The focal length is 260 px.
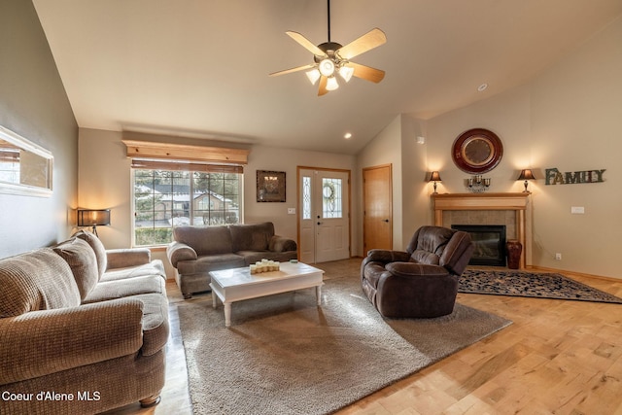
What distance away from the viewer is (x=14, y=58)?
210 centimetres

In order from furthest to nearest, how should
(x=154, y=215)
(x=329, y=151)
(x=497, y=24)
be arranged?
(x=329, y=151), (x=154, y=215), (x=497, y=24)

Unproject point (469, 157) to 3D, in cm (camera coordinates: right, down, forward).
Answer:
(314, -98, 517)

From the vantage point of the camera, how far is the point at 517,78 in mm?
4602

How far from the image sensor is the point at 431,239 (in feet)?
10.7

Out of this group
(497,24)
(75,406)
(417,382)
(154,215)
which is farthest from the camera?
(154,215)

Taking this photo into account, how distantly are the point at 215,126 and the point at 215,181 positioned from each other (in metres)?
0.99

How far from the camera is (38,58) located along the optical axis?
2494 millimetres

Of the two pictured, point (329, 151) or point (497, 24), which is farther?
point (329, 151)

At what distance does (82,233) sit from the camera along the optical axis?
9.15 ft

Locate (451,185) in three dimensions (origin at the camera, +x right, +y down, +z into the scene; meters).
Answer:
(2.86, -0.45, 5.33)

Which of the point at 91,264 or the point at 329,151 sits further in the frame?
the point at 329,151

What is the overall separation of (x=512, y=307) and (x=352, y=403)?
2.55 m

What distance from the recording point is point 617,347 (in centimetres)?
221

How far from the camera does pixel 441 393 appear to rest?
171 centimetres

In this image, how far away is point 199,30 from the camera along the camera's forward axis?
275cm

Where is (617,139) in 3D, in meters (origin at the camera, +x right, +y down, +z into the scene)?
(4.66, -1.03, 3.98)

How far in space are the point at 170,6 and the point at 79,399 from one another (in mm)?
3110

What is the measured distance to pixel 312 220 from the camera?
567 centimetres

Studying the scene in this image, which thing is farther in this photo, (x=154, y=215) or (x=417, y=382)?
(x=154, y=215)

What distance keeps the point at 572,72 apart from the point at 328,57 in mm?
4804

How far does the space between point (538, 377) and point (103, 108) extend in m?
5.40

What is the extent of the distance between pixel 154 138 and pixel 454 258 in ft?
15.2
